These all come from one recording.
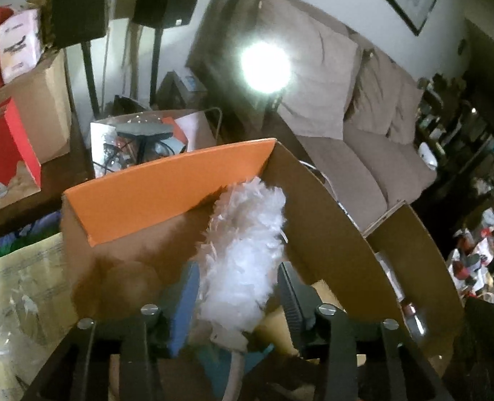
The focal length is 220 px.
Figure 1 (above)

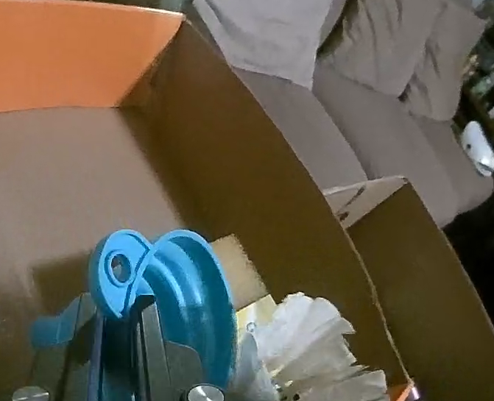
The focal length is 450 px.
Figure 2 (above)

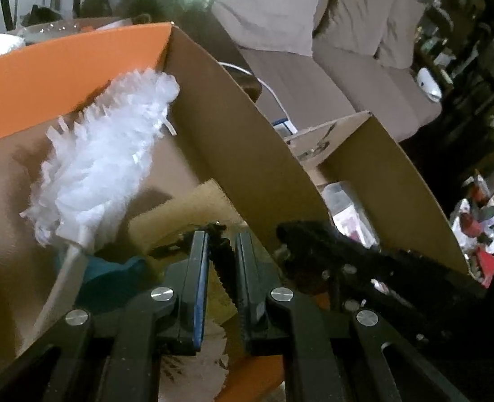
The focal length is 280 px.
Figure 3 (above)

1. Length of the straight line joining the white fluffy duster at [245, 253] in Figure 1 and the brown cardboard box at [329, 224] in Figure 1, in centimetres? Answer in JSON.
{"result_cm": 11.6}
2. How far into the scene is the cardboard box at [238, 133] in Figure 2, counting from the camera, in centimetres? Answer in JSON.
{"result_cm": 31.4}
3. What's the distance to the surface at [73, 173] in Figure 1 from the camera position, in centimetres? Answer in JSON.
{"result_cm": 42.3}
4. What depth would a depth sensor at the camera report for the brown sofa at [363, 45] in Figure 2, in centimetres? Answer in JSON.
{"result_cm": 125.9}
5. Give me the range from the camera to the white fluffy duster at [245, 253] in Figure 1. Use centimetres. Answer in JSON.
{"result_cm": 17.4}
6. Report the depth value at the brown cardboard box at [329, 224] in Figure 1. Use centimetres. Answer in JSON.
{"result_cm": 23.8}
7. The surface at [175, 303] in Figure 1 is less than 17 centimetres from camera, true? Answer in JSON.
{"result": true}
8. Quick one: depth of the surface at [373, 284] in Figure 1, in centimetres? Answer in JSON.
{"result_cm": 20.2}
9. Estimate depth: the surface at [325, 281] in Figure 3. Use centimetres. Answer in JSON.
{"result_cm": 15.0}
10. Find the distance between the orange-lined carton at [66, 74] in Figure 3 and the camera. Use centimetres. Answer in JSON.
{"result_cm": 19.4}
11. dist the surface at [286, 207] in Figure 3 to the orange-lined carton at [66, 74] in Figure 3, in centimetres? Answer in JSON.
{"result_cm": 23.1}
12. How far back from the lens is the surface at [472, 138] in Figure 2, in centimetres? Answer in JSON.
{"result_cm": 174.8}
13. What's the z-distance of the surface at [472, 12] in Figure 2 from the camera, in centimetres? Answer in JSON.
{"result_cm": 170.2}
